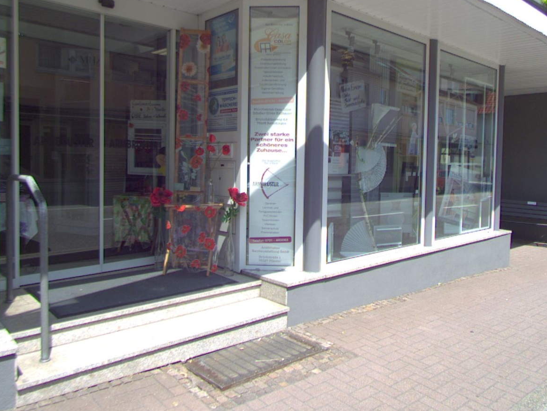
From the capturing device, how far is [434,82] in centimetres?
646

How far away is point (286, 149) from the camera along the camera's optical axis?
430cm

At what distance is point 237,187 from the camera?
4292mm

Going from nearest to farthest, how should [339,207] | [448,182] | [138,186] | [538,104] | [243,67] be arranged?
[243,67], [138,186], [339,207], [448,182], [538,104]

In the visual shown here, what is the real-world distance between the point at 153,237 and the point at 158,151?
905 millimetres

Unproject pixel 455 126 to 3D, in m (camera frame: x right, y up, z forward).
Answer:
(2.67, 1.12, 6.84)

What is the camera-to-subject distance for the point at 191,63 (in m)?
4.53

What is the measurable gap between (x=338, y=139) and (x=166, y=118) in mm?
1951

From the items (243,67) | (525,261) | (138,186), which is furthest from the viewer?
(525,261)

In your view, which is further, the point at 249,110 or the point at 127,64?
the point at 127,64

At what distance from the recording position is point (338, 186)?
18.4 feet

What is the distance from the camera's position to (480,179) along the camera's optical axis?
22.9ft

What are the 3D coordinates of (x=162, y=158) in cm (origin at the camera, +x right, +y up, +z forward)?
(-118, 48, 492)

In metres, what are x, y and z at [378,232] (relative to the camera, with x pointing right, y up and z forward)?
(1.22, -0.30, 5.52)

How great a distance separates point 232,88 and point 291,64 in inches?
24.2

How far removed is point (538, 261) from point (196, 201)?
228 inches

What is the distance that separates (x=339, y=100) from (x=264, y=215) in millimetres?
1716

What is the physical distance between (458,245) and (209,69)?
3.74 m

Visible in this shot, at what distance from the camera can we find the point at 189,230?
464cm

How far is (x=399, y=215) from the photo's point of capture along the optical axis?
5.78m

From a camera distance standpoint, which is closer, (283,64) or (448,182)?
(283,64)

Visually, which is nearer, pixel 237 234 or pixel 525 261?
pixel 237 234

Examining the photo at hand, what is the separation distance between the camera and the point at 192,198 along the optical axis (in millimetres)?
4629
